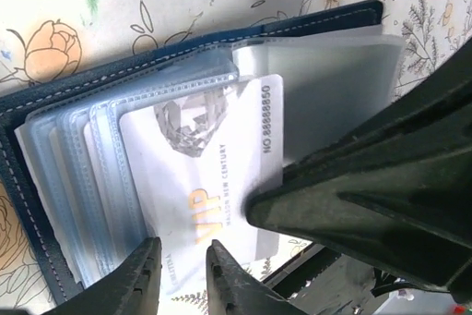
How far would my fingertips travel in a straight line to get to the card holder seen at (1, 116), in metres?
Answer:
0.075 metres
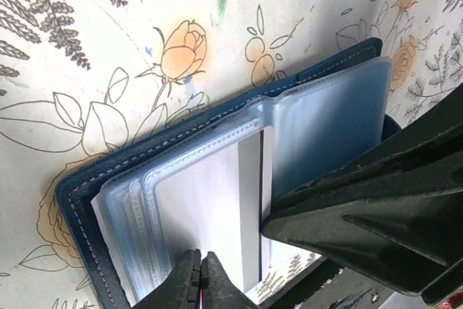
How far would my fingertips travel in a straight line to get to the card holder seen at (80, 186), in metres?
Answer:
0.054 metres
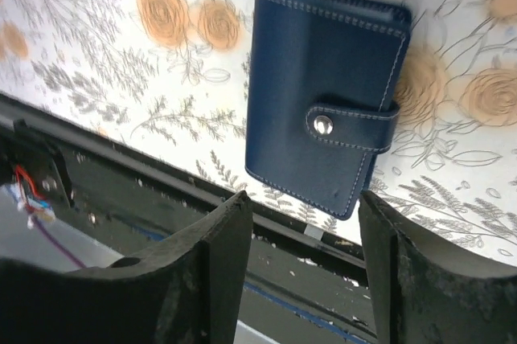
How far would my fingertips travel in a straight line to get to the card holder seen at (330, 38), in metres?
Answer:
0.070 metres
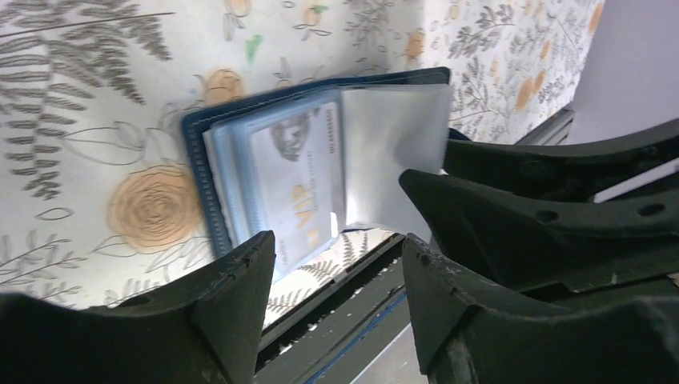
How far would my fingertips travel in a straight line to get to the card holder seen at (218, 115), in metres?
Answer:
0.074 metres
